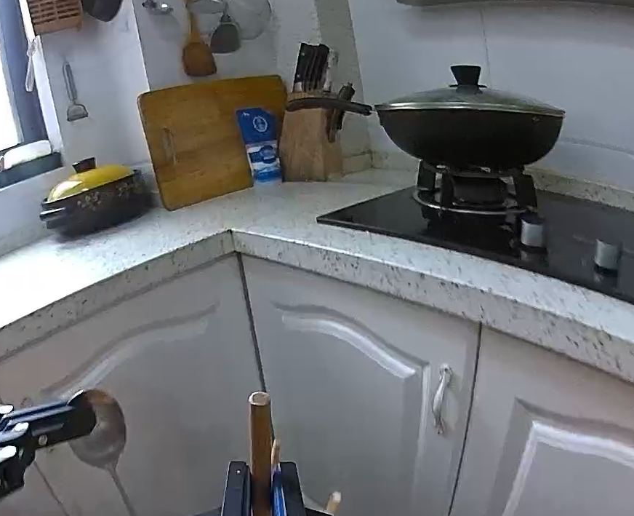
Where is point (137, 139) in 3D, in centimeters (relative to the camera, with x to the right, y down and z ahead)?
(-40.3, -29.5, 97.4)

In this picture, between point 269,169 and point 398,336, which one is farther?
point 269,169

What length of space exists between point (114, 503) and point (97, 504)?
38 mm

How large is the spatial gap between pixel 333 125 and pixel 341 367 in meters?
0.586

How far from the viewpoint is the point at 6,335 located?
0.492 m

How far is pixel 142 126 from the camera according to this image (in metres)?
0.904

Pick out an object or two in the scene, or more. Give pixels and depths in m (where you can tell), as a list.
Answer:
- shiny metal spoon (99, 429): 0.229 m
- long brown wooden chopstick (259, 502)

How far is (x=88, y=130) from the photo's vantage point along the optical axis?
1.045 meters

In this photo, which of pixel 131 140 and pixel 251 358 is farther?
pixel 131 140

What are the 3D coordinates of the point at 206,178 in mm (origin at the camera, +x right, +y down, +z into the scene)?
(-247, -189, 1004)

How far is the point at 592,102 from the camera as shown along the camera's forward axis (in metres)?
0.757

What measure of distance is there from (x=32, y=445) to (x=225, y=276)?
606 mm

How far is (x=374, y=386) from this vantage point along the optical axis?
63.7 centimetres

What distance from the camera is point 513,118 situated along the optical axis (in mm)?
565

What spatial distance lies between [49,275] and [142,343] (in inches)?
8.15

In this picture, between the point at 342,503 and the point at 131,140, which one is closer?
the point at 342,503

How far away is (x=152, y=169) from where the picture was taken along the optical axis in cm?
93.8

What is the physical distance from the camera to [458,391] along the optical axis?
20.66 inches
